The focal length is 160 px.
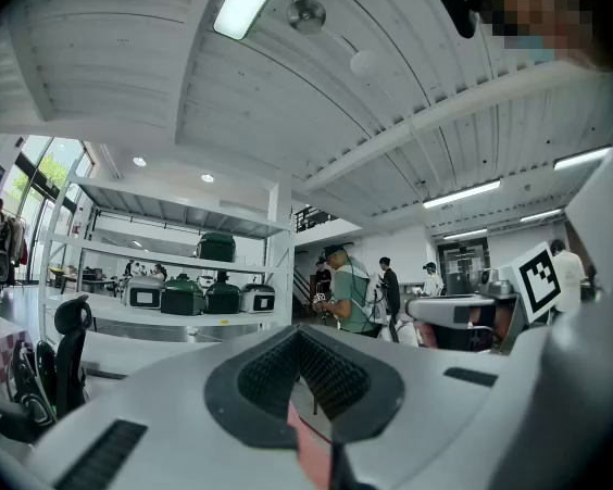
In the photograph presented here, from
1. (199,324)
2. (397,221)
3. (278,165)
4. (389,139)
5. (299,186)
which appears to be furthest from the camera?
(397,221)

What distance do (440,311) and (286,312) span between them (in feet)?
4.632

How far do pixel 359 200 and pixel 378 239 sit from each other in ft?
6.078

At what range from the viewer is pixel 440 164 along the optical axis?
1832 millimetres

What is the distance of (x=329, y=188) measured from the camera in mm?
2671

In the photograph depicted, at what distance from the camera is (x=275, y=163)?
2.102 m

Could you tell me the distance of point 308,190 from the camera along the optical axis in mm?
2443

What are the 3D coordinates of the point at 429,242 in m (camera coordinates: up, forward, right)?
(0.049, 3.961, 3.371)

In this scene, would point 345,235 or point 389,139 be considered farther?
point 345,235

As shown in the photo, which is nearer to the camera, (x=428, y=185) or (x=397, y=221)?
(x=428, y=185)

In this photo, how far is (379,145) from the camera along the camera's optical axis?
1.531 meters

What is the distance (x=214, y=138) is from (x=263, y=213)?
290.3 centimetres

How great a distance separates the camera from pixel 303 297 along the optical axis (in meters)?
4.834

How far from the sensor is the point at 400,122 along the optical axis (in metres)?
1.337

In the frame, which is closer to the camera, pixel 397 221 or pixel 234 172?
pixel 234 172

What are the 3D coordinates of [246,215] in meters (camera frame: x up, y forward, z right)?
(0.245, 1.296, -0.501)

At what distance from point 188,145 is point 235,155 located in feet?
1.931

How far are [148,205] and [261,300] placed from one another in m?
1.314

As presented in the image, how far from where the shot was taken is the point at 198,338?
7.573 feet

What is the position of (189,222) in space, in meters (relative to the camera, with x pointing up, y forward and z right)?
(0.234, 1.443, -1.196)

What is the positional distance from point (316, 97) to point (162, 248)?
5.288m

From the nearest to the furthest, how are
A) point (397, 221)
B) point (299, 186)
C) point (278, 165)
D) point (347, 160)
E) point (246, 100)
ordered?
point (246, 100) → point (347, 160) → point (278, 165) → point (299, 186) → point (397, 221)

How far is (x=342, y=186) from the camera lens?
258.5 centimetres
